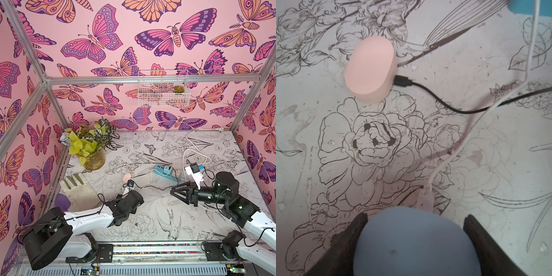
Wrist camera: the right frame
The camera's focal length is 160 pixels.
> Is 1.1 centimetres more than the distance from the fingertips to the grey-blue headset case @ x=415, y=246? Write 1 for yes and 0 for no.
0
